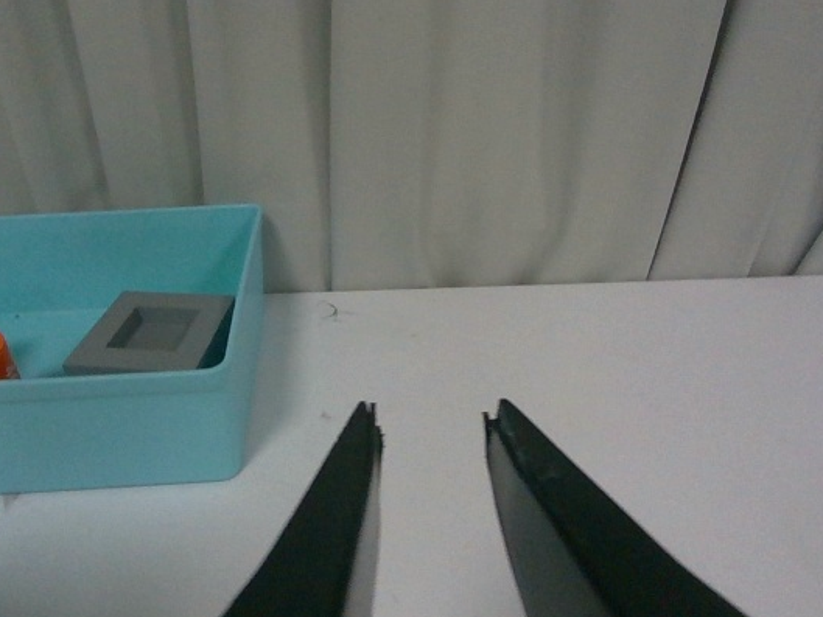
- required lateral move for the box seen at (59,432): left
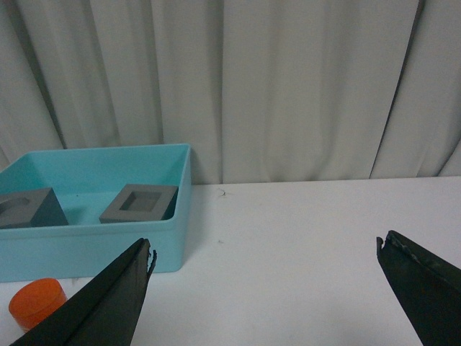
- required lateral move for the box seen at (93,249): left
